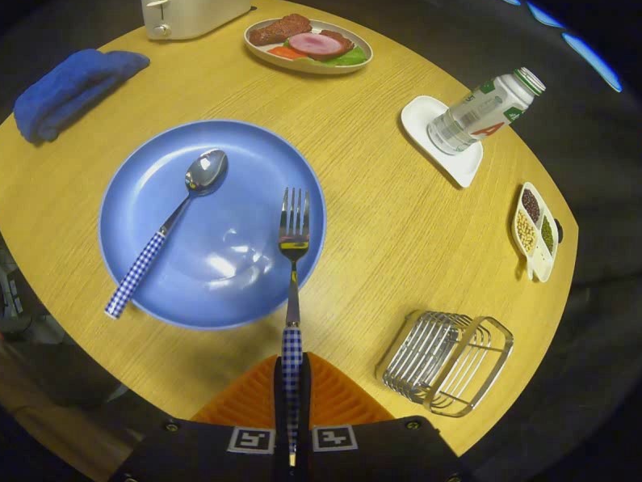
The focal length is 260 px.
Estimate the distance between the camera and the point at (x=109, y=237).
18.0 centimetres
Give the 3D distance separating the point at (x=102, y=180) and the spoon located at (x=206, y=171).
12.7 centimetres
I need to know if the bottle located at (x=482, y=109) is closer than 50 centimetres to the camera.
yes
